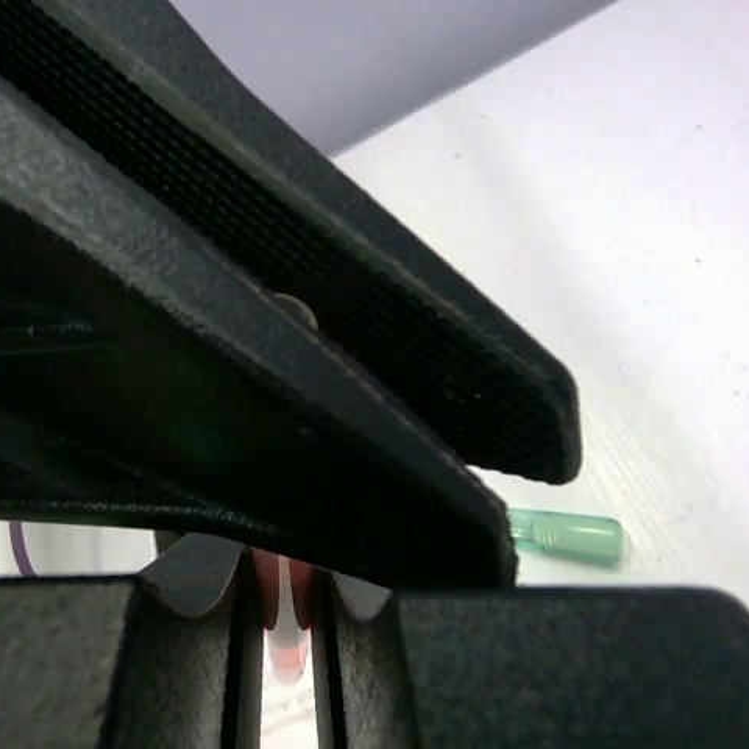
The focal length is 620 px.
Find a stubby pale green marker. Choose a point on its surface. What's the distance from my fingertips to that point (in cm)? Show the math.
Where the fingertips would meet: at (287, 458), depth ≈ 14.9 cm
Stubby pale green marker: at (587, 539), depth ≈ 35.5 cm
Forward = object depth - fingertip depth = 35.5 - 14.9 = 20.6 cm
Right of the fingertips ≈ 17.3 cm
Down from the fingertips ≈ 7.2 cm
Distance = sqrt(forward^2 + right^2 + down^2) = sqrt(20.6^2 + 17.3^2 + 7.2^2) = 27.8 cm
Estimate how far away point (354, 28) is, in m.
0.57
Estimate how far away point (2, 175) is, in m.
0.04
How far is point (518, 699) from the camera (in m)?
0.03
